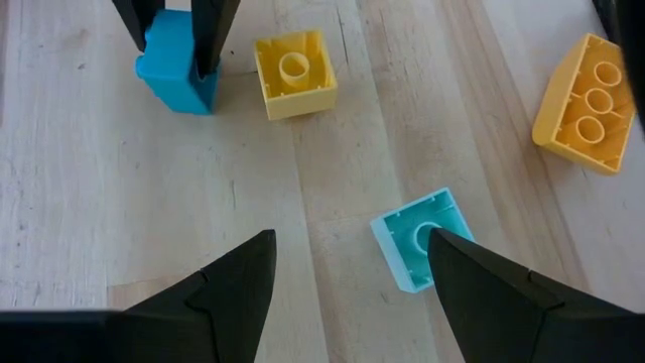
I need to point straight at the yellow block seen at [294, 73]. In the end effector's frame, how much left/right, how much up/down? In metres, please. Left: 0.024 m, up: 0.052 m.
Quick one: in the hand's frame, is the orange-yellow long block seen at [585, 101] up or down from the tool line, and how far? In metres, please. Up: 0.041 m.
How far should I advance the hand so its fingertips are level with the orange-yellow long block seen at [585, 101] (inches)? About 2.2 in.
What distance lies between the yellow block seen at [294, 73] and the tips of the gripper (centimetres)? About 8.2 cm.
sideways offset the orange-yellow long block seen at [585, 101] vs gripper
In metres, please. Right: 0.108 m.
